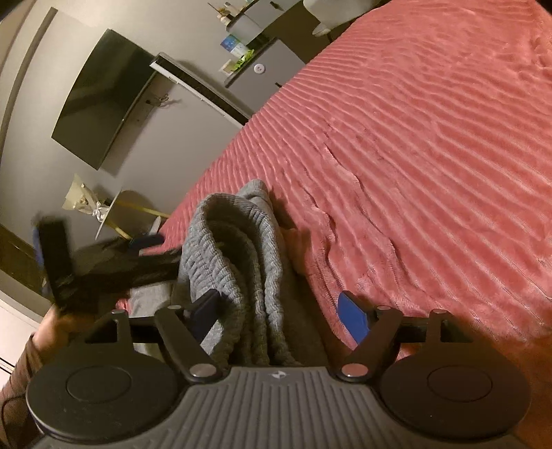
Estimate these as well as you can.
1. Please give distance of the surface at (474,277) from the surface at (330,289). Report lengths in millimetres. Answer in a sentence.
The distance is about 102 millimetres.
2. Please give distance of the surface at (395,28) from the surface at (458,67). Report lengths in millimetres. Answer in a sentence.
The distance is about 175 millimetres.
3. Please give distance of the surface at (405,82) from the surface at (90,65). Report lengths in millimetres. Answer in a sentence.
The distance is about 2052 millimetres.
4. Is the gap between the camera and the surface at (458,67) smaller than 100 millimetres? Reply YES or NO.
NO.
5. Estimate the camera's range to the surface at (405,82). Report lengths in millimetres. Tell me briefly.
About 221 millimetres from the camera.
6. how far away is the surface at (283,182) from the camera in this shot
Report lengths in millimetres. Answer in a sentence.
It's roughly 302 millimetres from the lens.
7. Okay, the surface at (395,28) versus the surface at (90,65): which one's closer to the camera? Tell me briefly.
The surface at (395,28), by the look of it.
